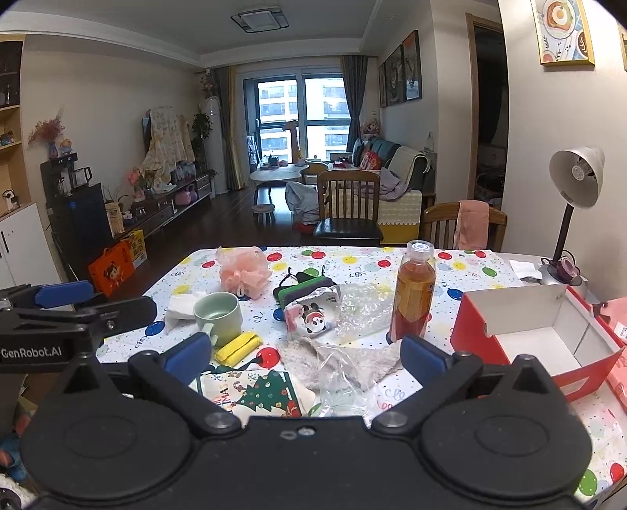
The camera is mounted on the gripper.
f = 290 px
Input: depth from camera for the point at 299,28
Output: I'd estimate 3.061 metres.
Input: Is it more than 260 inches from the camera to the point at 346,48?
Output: No
